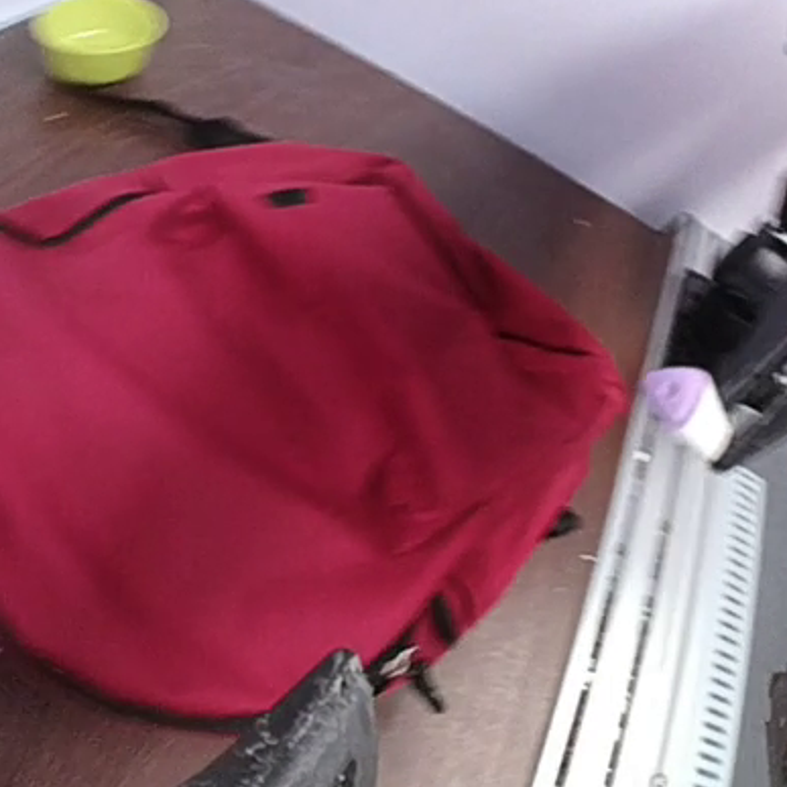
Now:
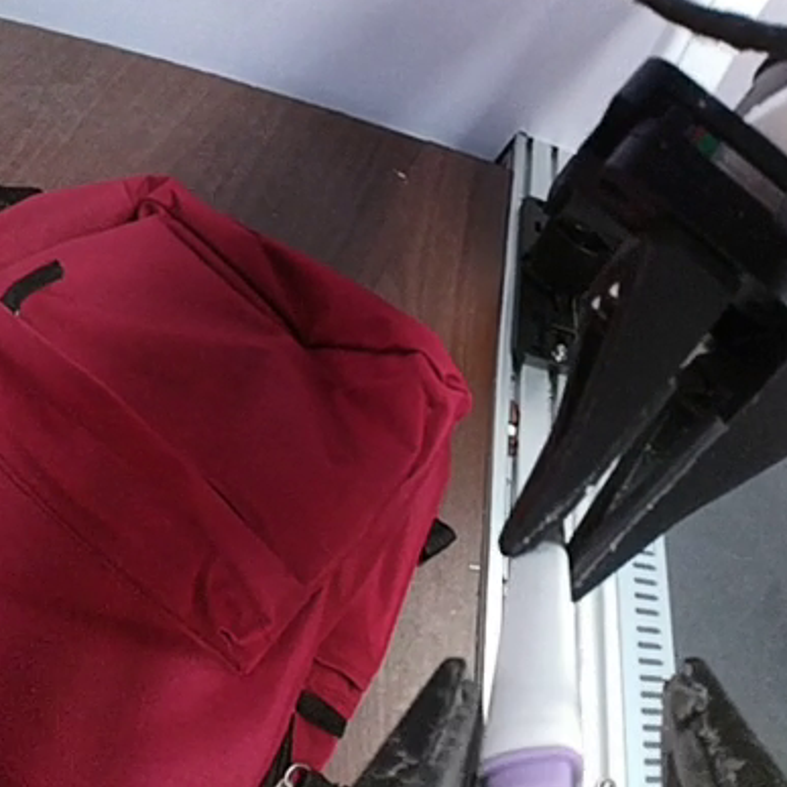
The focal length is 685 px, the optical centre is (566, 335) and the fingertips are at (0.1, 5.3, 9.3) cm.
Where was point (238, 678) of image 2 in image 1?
[389, 557]
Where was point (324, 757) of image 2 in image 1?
[431, 659]
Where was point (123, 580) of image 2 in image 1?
[307, 448]
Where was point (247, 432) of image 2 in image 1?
[442, 369]
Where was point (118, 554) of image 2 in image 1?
[309, 425]
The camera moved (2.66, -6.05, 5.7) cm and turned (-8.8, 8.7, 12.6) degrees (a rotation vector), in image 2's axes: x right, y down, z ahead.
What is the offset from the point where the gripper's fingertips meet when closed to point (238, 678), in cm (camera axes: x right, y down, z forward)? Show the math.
In image 1: (389, 557)
Lens distortion: too large to triangulate
Depth by eye ~ 22.4 cm
Right of the camera ~ -12.8 cm
Down from the camera ~ 13.4 cm
From the fingertips = (right, down, depth) - fingertips = (-12.8, 13.4, 22.4) - (0.1, 5.3, 9.3) = (-12.9, 8.1, 13.1) cm
If I closed now, would that point be between the fingertips? no
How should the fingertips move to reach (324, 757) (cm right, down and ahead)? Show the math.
In image 1: (431, 659)
Lens distortion: too large to triangulate
Depth by eye ~ 24.4 cm
Right of the camera ~ -10.4 cm
Down from the camera ~ 18.1 cm
From the fingertips = (right, down, depth) - fingertips = (-10.4, 18.1, 24.4) - (0.1, 5.3, 9.3) = (-10.5, 12.8, 15.1) cm
If I closed now, would that point be between the fingertips? no
